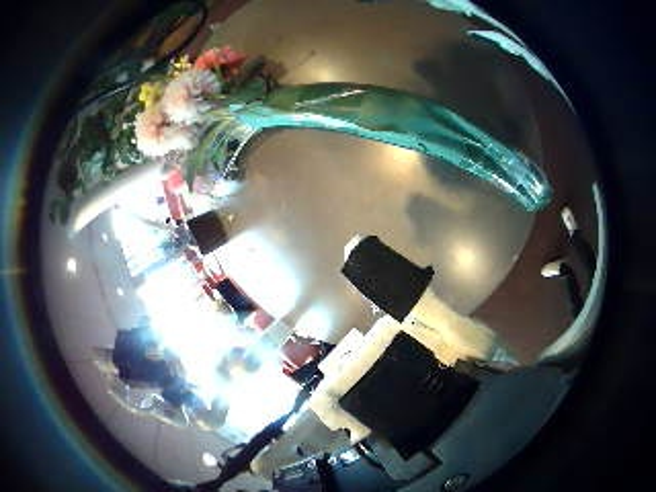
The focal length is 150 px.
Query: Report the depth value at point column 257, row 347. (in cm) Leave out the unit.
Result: 48.2
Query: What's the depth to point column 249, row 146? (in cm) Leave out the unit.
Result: 20.4
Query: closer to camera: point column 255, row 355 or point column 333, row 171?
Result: point column 333, row 171
